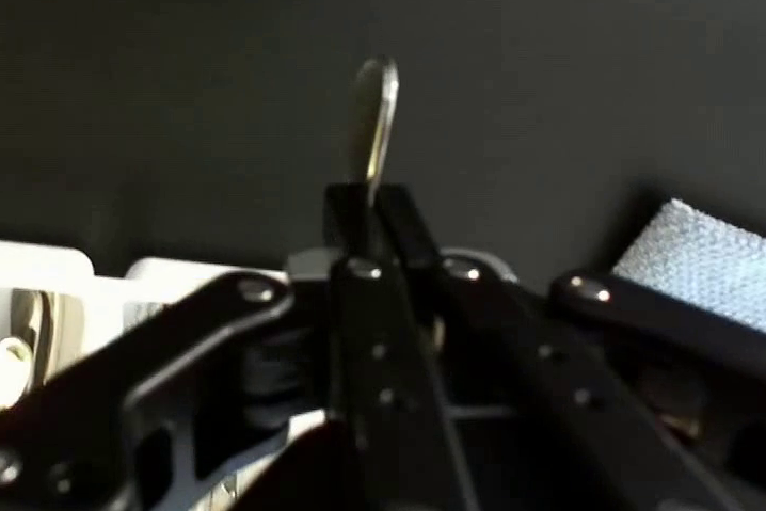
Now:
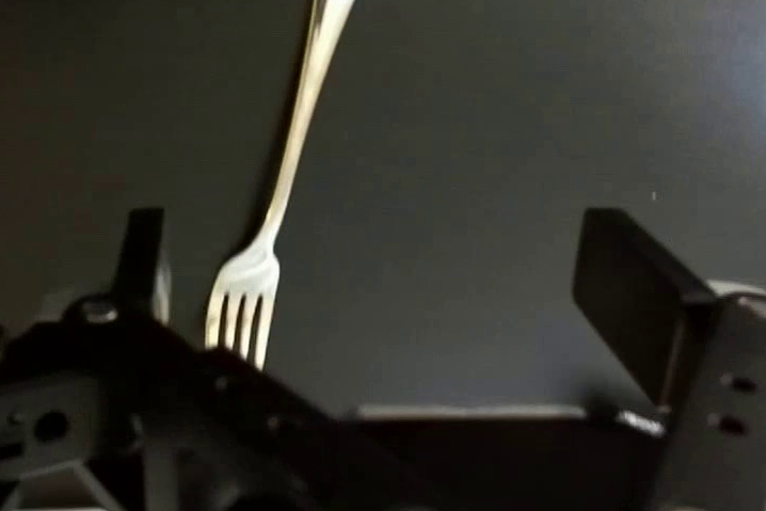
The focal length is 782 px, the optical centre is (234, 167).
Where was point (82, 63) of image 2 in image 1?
out of view
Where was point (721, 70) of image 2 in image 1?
out of view
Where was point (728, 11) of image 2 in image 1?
out of view
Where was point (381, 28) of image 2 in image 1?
out of view
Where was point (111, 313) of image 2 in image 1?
on the gripper
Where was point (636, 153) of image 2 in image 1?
out of view
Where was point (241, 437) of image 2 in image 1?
on the gripper
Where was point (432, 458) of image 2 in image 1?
on the gripper
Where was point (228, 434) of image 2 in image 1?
on the gripper
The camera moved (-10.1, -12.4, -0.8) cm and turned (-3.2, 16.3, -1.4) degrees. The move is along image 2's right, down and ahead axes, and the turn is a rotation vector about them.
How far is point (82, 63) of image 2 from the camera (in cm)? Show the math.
In image 1: out of view, so can't triangulate
Estimated depth ≈ 22.9 cm
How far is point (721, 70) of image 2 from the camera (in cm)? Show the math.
In image 1: out of view, so can't triangulate
Estimated depth ≈ 30.0 cm
